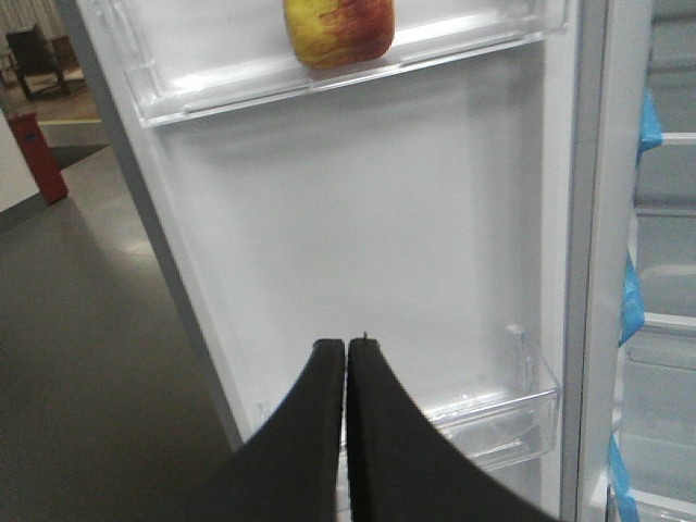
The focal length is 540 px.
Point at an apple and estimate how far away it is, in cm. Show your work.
Position in the image: (334, 33)
Edge pixels: (289, 34), (393, 34)
Size in the image = 393 - 289 = 104 px
Actual size ~ 6.1 cm
Distance from the camera = focal length * actual size / size in the image = 540 * 6.1 / 104 = 31.7 cm
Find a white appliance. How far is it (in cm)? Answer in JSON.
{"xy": [429, 198], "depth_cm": 45.7}
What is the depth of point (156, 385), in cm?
178.0
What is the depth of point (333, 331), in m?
0.496
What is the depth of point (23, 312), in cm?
234.5
